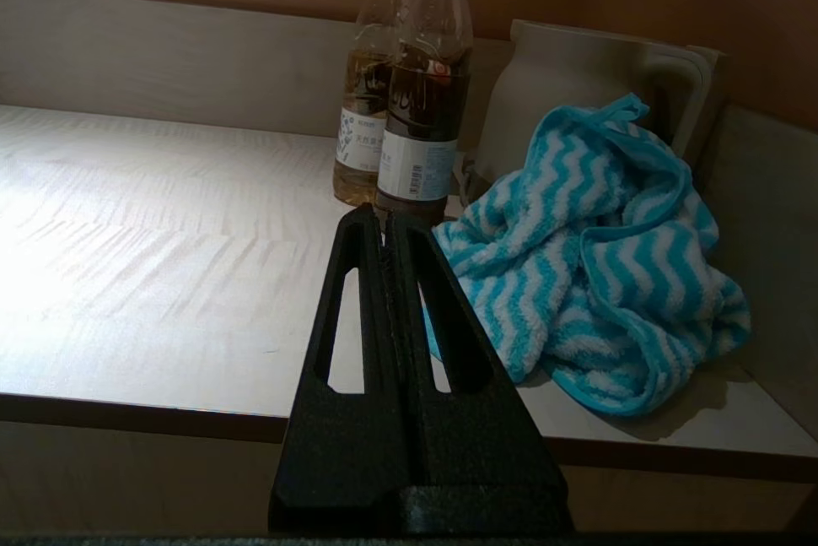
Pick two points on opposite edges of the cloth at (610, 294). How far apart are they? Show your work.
Actual size ≈ 19.2 cm
Edge pixels: (529, 143), (667, 400)
Size in the image = √((667 - 529)² + (400 - 143)²) = 292 px
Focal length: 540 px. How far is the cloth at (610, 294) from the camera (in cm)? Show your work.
Distance from the camera = focal length · actual size / size in the image = 540 · 19.2 / 292 = 35.5 cm
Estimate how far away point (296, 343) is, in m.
0.347
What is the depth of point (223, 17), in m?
0.701
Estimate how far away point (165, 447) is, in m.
0.295
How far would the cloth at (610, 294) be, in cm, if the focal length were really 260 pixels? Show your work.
Distance from the camera = focal length · actual size / size in the image = 260 · 19.2 / 292 = 17.1 cm
